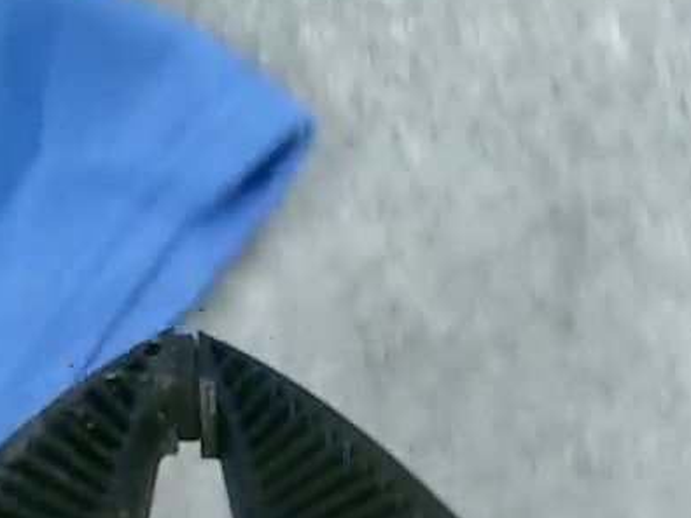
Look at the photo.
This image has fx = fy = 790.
What distance separates pixel (191, 149) from pixel (651, 217)?
[a] 5.8 inches
[b] 12.7 inches
[a] 5.8 inches
How far back from the lens is pixel (625, 350)?
[a] 21.6 inches
[b] 5.3 inches
[c] 10.7 inches
[d] 43.6 inches
[c] 10.7 inches
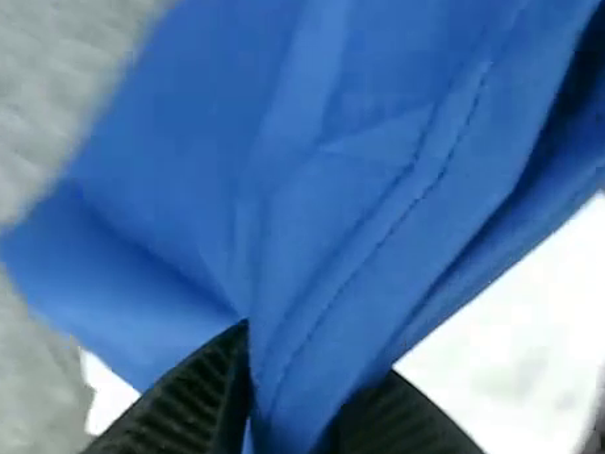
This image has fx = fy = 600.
What distance separates pixel (492, 298) from pixel (165, 57)?
[a] 52.5 inches
[b] 6.7 inches
[c] 26.5 inches
[d] 13.3 inches
[b] 6.7 inches
How far back from the lens is pixel (517, 329)?
[a] 10.5 inches
[b] 19.1 inches
[a] 10.5 inches
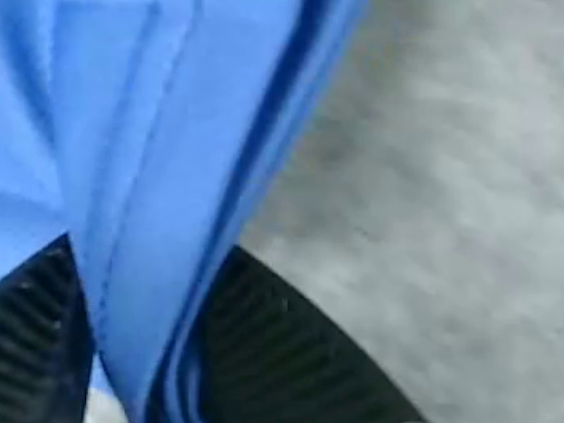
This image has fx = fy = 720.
What distance separates pixel (37, 403) from pixel (363, 90)?
[a] 2.4 inches
[b] 4.4 inches
[b] 4.4 inches
How far back from the lens is pixel (537, 407)?
[a] 18.7 inches
[b] 8.8 inches
[b] 8.8 inches
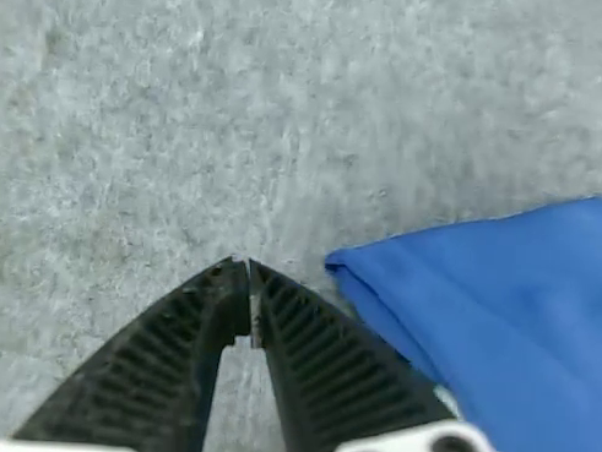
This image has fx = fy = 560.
What distance separates pixel (562, 192) from pixel (108, 69)?
[a] 5.6 inches
[b] 8.2 inches
[b] 8.2 inches
How far back from the lens is pixel (108, 69)?
[a] 8.6 inches
[b] 5.9 inches
[a] 8.6 inches
